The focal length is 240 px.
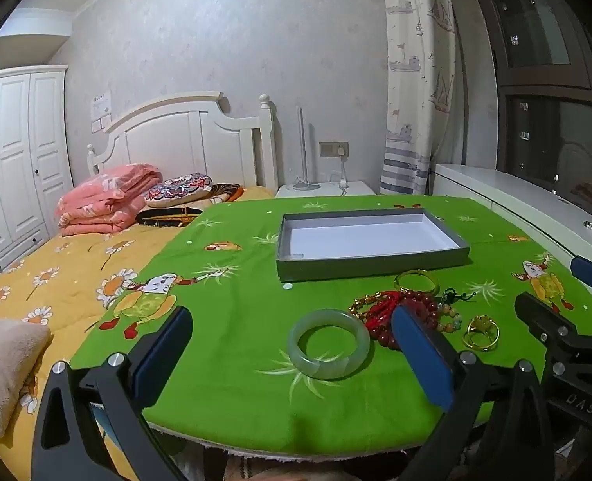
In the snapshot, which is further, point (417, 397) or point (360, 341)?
point (360, 341)

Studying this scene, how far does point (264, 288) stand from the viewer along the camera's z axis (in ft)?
1.00

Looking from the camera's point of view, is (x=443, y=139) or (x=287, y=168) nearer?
(x=443, y=139)

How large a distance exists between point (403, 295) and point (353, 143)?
1264mm

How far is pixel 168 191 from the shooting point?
100.6cm

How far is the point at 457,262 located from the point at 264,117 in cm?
124.6

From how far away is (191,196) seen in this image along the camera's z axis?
1031 mm

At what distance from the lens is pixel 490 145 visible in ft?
2.58

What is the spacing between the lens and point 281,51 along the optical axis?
3.538ft

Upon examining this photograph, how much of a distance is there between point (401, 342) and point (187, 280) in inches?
12.21

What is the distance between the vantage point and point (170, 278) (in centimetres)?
33.2

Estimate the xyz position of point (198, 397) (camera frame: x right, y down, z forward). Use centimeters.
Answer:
(-8.3, 13.5, 16.3)

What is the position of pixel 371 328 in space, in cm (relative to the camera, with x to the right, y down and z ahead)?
(7.3, 8.5, 21.6)

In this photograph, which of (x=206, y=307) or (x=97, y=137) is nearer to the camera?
(x=206, y=307)

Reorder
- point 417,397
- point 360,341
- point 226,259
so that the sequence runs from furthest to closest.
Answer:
1. point 226,259
2. point 360,341
3. point 417,397

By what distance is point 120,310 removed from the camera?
10.24 inches

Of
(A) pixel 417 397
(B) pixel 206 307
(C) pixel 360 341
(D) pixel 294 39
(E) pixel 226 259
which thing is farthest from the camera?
(D) pixel 294 39

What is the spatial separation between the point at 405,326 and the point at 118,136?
193.8 cm

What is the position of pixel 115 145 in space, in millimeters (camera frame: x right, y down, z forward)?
(-1323, -699, 1302)

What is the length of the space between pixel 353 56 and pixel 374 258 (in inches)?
53.09

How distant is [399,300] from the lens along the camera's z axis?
9.04 inches

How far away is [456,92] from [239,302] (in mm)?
1080

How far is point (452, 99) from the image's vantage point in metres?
0.70
